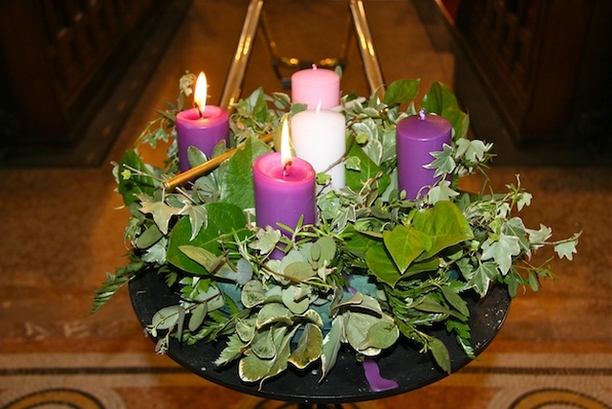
Measured from the camera, the lit candle @ [283, 190] is 134 cm away.
The estimate for the length of the candle holder is 55 cm.
A straight line from the green ivy leaf @ [207, 236] to the candle holder @ [333, 256] would be 15 cm long.
The white candle @ [321, 142] measures 7 cm across.
A grasp on the lit candle @ [283, 190] requires a jaw opening of about 7 cm.
